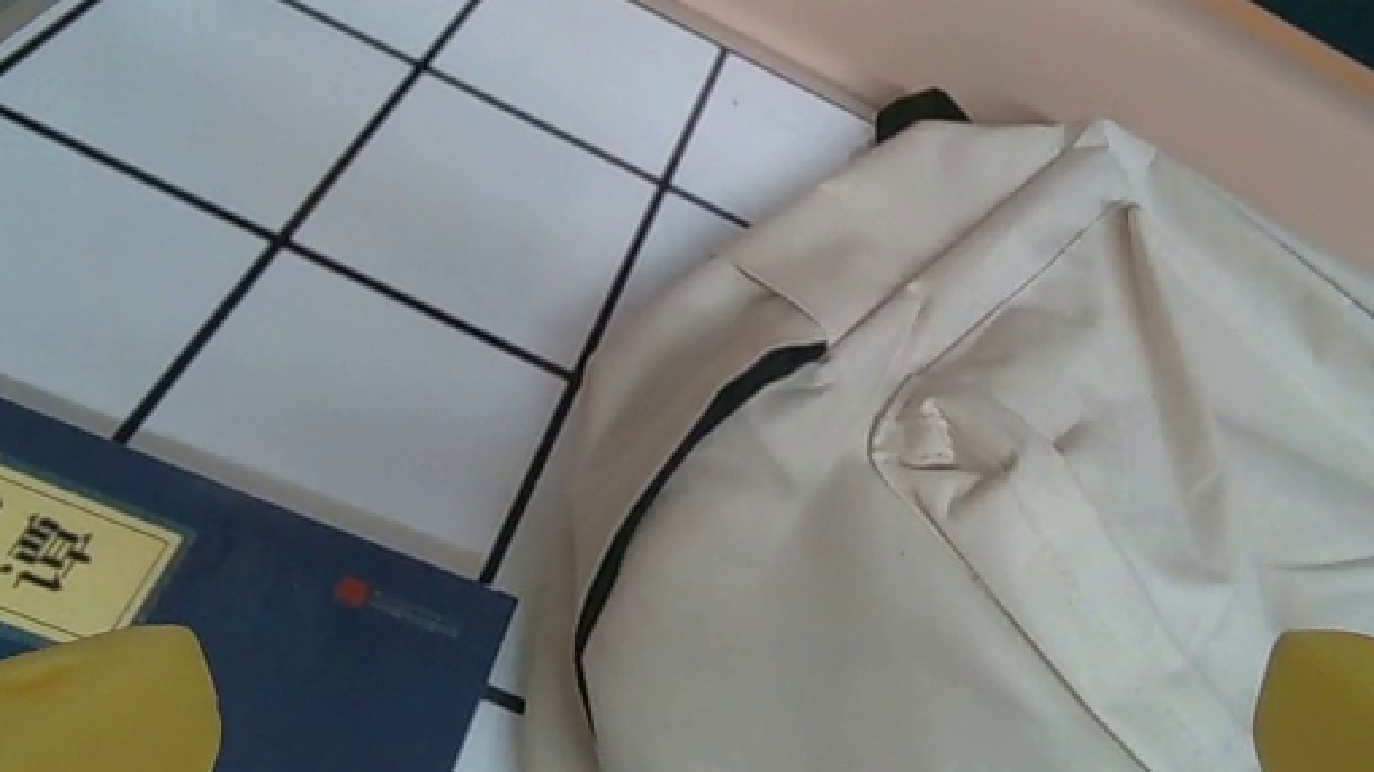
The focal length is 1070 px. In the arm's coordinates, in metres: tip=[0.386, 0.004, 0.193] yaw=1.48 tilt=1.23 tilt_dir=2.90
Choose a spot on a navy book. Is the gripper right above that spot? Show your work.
Navy book: pixel (20, 530)
Where the gripper would land: below the picture
Error right in the picture ≈ -0.100 m
Error up in the picture ≈ 0.081 m
Picture right, in the arm's axes = (cos(yaw), sin(yaw)) = (cos(1.48), sin(1.48)) = (0.091, 0.996)
Picture up, in the arm's axes = (-sin(yaw), cos(yaw)) = (-0.996, 0.091)
Move = error right * picture right + error up * picture up = -0.100 * (0.091, 0.996) + 0.081 * (-0.996, 0.091) = (-0.090, -0.092) m
Target = tip + move = (0.386, 0.004) + (-0.090, -0.092) = (0.296, -0.088) m
Length of the move = sqrt((-0.090)^2 + (-0.092)^2) = 0.129 m
Lined up (within 0.02 m)? 0.129 >= 0.02, so no
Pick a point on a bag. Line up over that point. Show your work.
Bag: pixel (970, 481)
Where the gripper would land: below the picture
Error right in the picture ≈ 0.144 m
Error up in the picture ≈ 0.142 m
Picture right, in the arm's axes = (cos(yaw), sin(yaw)) = (cos(1.48), sin(1.48)) = (0.091, 0.996)
Picture up, in the arm's axes = (-sin(yaw), cos(yaw)) = (-0.996, 0.091)
Move = error right * picture right + error up * picture up = 0.144 * (0.091, 0.996) + 0.142 * (-0.996, 0.091) = (-0.128, 0.156) m
Target = tip + move = (0.386, 0.004) + (-0.128, 0.156) = (0.258, 0.160) m
Length of the move = sqrt((-0.128)^2 + 0.156^2) = 0.202 m
Lined up already (within 0.02 m)? 0.202 >= 0.02, so no
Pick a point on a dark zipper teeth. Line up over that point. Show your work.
Dark zipper teeth: pixel (776, 365)
Where the gripper would land: below the picture
Error right in the picture ≈ 0.076 m
Error up in the picture ≈ 0.163 m
Picture right, in the arm's axes = (cos(yaw), sin(yaw)) = (cos(1.48), sin(1.48)) = (0.091, 0.996)
Picture up, in the arm's axes = (-sin(yaw), cos(yaw)) = (-0.996, 0.091)
Move = error right * picture right + error up * picture up = 0.076 * (0.091, 0.996) + 0.163 * (-0.996, 0.091) = (-0.155, 0.091) m
Target = tip + move = (0.386, 0.004) + (-0.155, 0.091) = (0.231, 0.095) m
Length of the move = sqrt((-0.155)^2 + 0.091^2) = 0.180 m
Lined up already (within 0.02 m)? 0.180 >= 0.02, so no
